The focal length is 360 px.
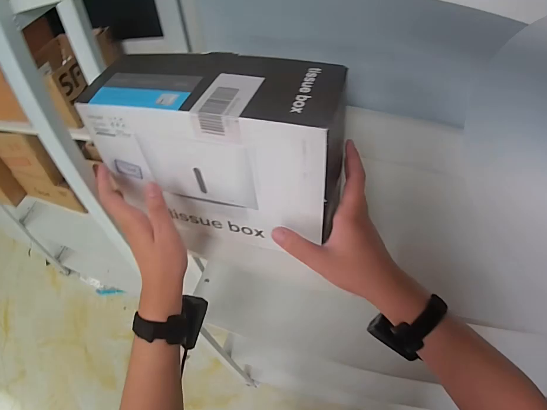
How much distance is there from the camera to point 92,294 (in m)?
1.842

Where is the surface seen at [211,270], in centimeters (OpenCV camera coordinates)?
(-15.2, 15.8, 86.0)

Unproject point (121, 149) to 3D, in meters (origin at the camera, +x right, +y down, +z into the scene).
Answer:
(-0.181, -0.065, 0.398)

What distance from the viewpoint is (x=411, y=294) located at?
0.342m

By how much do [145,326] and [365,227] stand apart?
0.271 metres

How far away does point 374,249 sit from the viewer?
0.358m

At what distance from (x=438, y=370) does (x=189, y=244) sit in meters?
0.359

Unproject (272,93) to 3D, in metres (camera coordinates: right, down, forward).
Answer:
(-0.002, -0.101, 0.321)

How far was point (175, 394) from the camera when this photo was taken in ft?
1.260

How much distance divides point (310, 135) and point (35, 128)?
30.8 cm

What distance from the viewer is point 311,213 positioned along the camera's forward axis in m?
0.388

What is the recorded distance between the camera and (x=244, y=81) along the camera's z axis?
337mm

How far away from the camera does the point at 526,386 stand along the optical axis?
282 millimetres

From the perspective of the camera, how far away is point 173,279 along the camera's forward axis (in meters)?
0.392

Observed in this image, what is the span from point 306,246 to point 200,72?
0.212 meters

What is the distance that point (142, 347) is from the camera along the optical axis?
1.236ft
